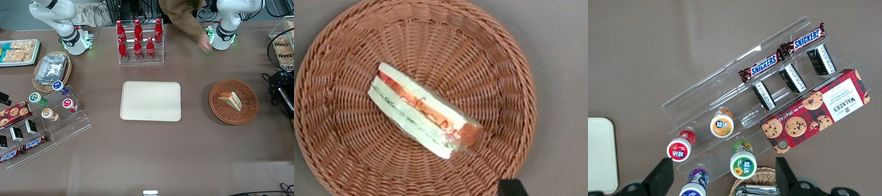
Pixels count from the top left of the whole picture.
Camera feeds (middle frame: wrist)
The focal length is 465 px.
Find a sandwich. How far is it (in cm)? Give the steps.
Location: (422, 110)
Edges: (407, 133), (433, 94)
Size in the image = sqrt((433 - 407)^2 + (133 - 94)^2) = 47 px
Real size: about 5.4 cm
Distance = focal length * real size / size in the image = 465 * 5.4 / 47 = 53.4 cm
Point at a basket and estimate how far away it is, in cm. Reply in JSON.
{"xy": [341, 148], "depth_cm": 60.3}
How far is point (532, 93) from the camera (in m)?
0.56
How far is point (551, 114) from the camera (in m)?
0.61
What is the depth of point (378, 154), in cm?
60.9
